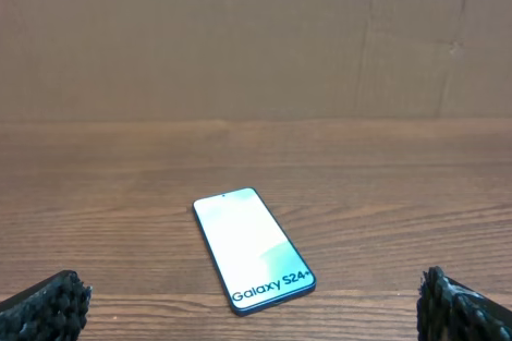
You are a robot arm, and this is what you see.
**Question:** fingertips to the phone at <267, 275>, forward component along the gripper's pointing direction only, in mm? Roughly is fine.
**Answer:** 162 millimetres

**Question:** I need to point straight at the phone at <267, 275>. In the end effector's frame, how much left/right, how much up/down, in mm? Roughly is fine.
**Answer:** right: 9 millimetres / down: 147 millimetres

